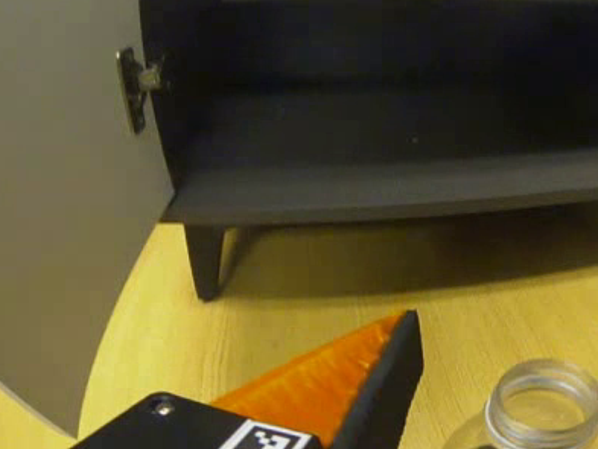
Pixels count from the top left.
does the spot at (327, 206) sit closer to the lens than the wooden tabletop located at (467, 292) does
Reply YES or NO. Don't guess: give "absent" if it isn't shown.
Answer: YES
